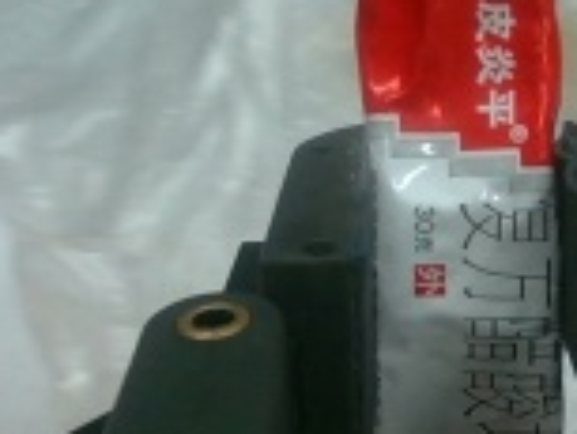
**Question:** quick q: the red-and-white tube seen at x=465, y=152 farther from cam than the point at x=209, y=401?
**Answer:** Yes

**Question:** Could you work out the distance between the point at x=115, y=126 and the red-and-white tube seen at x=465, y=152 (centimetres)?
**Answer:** My estimate is 25 cm.

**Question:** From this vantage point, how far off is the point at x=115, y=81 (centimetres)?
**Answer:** I'd estimate 34 cm.

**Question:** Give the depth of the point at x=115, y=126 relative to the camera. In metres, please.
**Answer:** Approximately 0.33 m.

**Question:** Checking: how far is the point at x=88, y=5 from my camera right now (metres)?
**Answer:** It's about 0.37 m away.

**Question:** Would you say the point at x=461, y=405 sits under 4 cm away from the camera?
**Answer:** No

